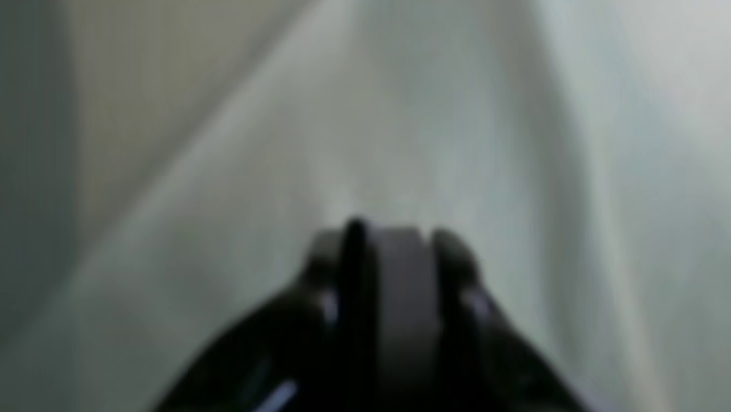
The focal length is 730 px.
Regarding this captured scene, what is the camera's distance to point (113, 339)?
0.21 m

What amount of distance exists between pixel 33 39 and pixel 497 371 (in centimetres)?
22.4

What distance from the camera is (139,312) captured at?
220 mm

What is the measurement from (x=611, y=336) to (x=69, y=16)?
21.8 cm

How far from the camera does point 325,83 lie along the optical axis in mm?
271

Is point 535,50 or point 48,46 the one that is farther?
point 535,50

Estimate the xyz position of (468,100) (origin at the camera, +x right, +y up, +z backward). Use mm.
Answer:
(39, 38, -282)

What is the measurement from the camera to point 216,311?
0.738ft

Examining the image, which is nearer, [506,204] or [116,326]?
[116,326]

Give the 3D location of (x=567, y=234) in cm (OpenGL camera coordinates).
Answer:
(7.4, -1.1, -26.5)

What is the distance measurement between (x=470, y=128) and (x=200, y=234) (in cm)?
10.8

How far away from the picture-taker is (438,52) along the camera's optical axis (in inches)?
11.36

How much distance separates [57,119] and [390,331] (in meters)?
0.18

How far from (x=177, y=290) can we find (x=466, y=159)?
4.48 inches

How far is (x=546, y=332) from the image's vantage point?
0.806ft

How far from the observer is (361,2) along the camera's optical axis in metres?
0.29

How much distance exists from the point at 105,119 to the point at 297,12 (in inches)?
3.23

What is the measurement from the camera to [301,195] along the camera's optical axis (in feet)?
0.82

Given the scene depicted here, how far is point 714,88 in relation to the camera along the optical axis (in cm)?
31.2

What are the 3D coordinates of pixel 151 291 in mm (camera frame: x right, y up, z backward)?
(-66, -27, -224)
